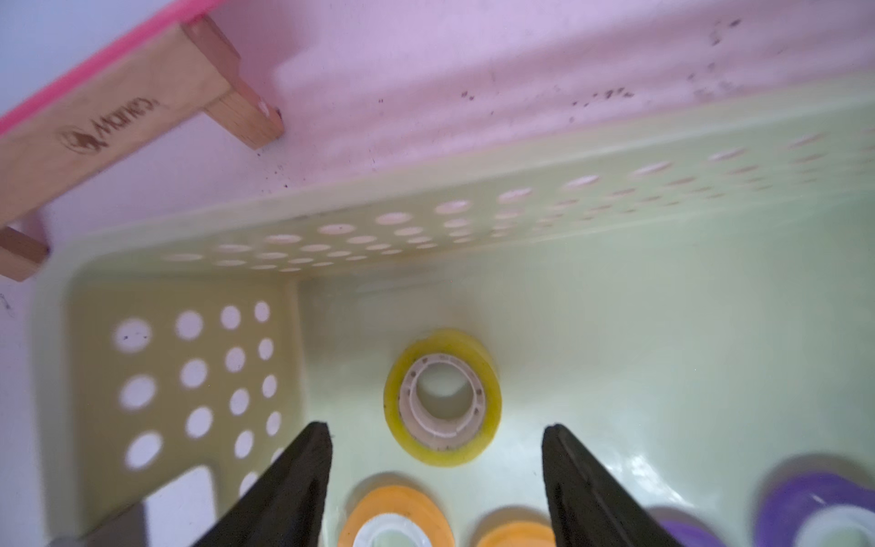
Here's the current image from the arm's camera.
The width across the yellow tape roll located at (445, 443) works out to 4.8cm.
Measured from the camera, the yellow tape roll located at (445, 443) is 12.5cm away.
